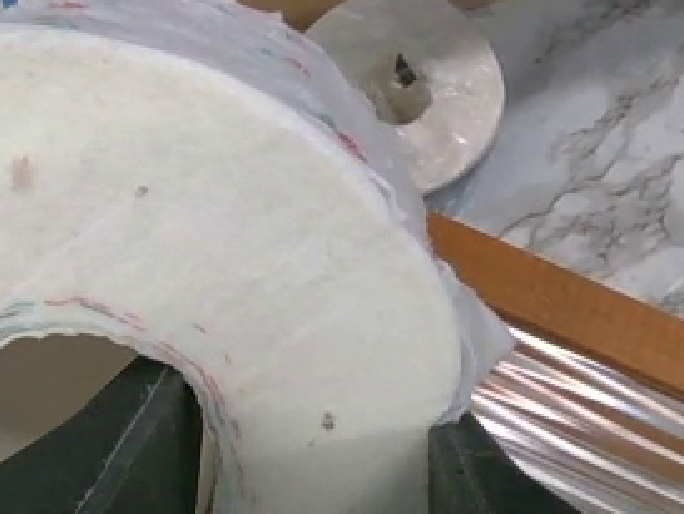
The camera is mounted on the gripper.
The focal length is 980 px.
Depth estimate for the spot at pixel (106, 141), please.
11.9 cm
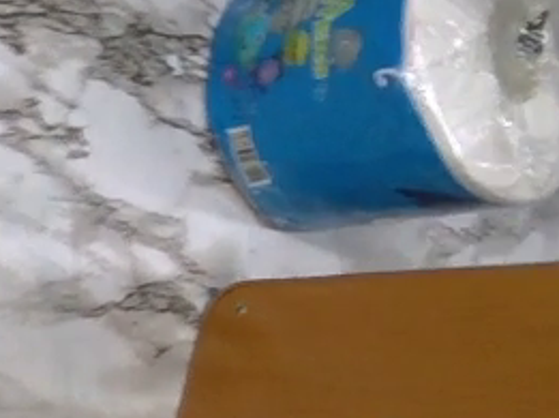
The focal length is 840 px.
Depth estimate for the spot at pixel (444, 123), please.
28.1 cm
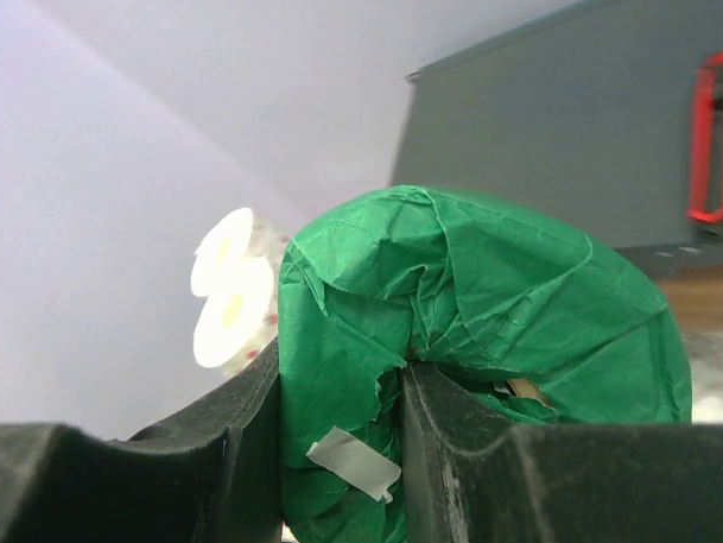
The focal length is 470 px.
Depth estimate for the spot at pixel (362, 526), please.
11.4 cm
